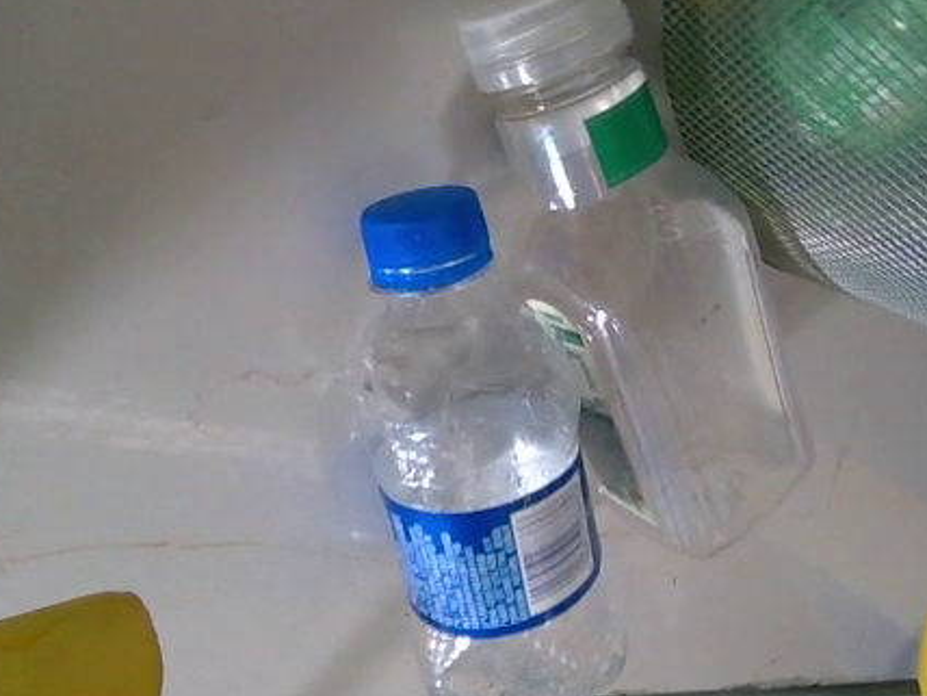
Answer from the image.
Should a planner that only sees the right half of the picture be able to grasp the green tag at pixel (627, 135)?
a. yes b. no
a
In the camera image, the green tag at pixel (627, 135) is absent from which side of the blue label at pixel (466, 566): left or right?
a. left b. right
a
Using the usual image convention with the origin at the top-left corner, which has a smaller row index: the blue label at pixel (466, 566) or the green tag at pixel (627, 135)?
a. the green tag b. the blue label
a
